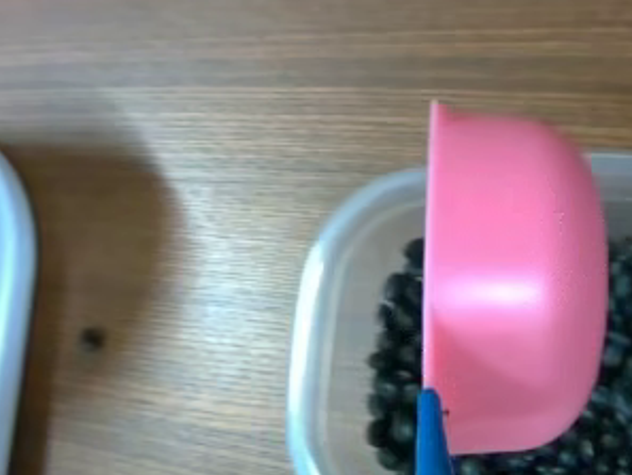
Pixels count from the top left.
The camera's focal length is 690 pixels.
> How far does the spot at pixel (43, 277) lie from the point of view of this shot?
14.2 in
> How far from the camera would you say the spot at pixel (103, 122) is?
14.2 in
> Is the spot at pixel (45, 7) further away from the camera than the spot at pixel (96, 433)? (yes/no)
yes
> At what distance from the camera does the spot at pixel (473, 94) appear?
11.0 in
> distance from camera to the spot at pixel (35, 235)?
14.1 in
